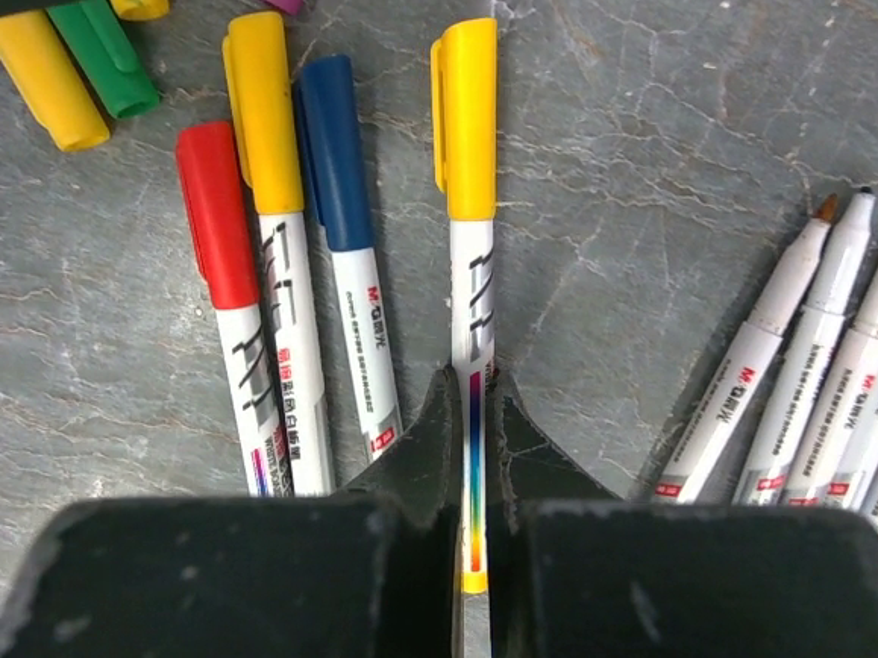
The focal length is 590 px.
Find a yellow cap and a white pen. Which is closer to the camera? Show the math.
Yellow cap: pixel (463, 55), depth ≈ 12.1 cm
White pen: pixel (821, 325), depth ≈ 14.5 cm
Comparison: 12.1 < 14.5
Closer: yellow cap
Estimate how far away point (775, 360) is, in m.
0.155
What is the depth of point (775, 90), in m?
0.138
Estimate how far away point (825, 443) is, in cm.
15.2
